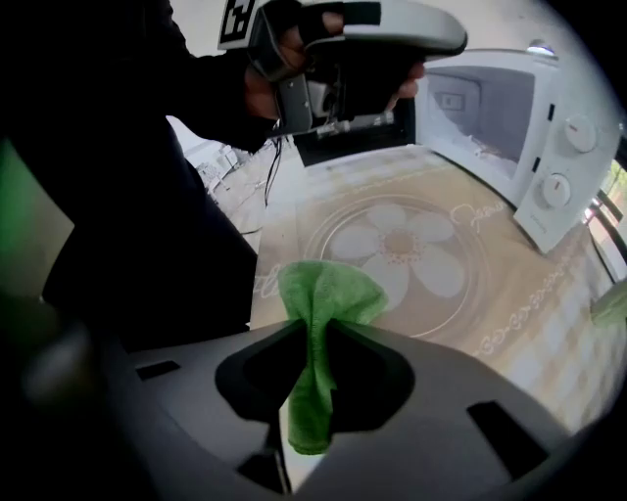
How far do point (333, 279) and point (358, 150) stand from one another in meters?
0.418

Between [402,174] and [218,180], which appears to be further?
[218,180]

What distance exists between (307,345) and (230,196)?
3.639 m

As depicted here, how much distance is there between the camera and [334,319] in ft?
0.338

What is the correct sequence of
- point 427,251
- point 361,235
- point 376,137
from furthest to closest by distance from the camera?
point 376,137 → point 361,235 → point 427,251

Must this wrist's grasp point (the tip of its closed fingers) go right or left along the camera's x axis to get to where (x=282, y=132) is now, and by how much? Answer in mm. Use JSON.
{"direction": "left", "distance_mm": 25}

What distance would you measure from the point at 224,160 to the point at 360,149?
4.929 metres

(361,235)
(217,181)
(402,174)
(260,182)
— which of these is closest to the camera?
(361,235)

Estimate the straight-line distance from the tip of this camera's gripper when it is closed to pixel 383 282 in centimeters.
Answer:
10.6

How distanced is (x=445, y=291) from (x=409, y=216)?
0.125 meters

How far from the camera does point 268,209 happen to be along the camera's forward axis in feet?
1.174

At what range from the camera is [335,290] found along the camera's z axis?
0.113m

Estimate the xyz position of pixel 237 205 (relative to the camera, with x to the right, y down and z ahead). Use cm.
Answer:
(-143.1, -77.9, 252.1)

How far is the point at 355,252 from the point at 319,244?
0.191 feet

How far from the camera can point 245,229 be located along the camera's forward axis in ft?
6.410

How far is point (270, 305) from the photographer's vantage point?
194 millimetres

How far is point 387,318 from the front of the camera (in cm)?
13.9

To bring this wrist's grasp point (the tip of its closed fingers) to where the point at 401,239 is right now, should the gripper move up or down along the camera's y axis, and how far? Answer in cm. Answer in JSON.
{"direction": "up", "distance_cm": 6.5}

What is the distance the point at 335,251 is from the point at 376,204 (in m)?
0.120

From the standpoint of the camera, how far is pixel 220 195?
3.295 metres

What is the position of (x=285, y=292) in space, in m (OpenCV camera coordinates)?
(-0.024, 0.037, 0.119)

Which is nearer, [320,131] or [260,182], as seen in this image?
[320,131]

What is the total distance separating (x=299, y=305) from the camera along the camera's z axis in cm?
11.1

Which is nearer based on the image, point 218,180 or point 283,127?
point 283,127

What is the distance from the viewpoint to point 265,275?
0.754ft

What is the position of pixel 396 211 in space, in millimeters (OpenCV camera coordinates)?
(134, -60, 223)

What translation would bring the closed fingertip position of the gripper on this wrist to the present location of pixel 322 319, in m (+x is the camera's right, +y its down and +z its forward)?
(0.013, 0.000, -0.002)
